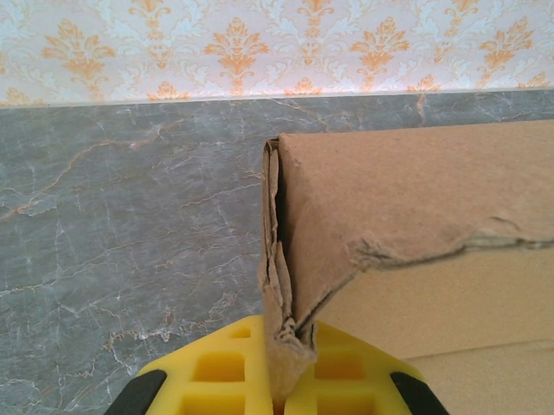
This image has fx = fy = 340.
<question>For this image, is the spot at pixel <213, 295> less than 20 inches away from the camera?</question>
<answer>Yep</answer>
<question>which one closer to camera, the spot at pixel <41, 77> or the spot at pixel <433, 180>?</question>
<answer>The spot at pixel <433, 180></answer>
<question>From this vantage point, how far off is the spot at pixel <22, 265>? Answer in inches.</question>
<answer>About 8.9 inches</answer>
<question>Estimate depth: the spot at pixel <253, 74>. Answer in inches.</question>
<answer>About 13.6 inches</answer>
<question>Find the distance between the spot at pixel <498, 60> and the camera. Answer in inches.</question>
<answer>About 14.7 inches</answer>
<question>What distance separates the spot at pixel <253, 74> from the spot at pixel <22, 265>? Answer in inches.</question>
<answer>About 10.1 inches</answer>
